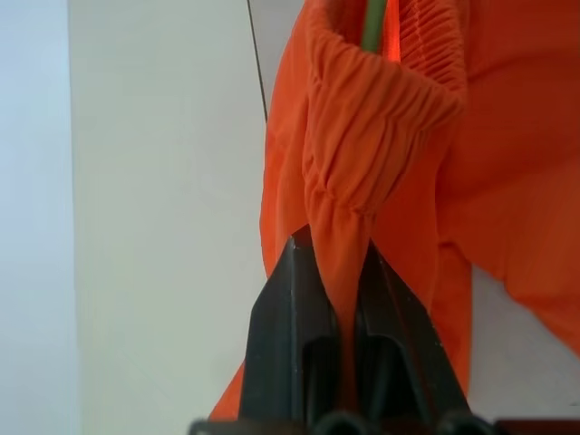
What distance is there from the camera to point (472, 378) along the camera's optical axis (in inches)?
8.07

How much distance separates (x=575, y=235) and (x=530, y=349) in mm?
70

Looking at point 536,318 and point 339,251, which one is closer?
point 339,251

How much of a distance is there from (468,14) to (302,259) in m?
0.205

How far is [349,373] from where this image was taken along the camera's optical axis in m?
0.064

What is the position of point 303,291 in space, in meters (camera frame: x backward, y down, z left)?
(-0.062, 0.013, -0.002)

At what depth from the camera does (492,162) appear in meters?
0.191

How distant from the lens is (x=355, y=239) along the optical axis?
2.46 inches

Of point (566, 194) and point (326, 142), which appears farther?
point (566, 194)

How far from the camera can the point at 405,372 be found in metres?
0.057

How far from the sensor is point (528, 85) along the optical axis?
0.193 m

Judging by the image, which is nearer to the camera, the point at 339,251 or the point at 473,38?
the point at 339,251

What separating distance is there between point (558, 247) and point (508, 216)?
2.7cm

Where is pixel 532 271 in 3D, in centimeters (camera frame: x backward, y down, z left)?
(-18.3, 2.8, -12.7)

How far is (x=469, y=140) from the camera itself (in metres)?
0.196

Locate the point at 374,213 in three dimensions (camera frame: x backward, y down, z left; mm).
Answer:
(-64, -1, -15)

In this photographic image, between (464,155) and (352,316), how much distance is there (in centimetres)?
16.5

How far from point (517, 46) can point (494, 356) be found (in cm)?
17.4

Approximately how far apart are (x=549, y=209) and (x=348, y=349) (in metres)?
0.174

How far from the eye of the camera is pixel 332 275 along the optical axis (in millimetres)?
63

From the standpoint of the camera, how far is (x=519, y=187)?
0.621 ft
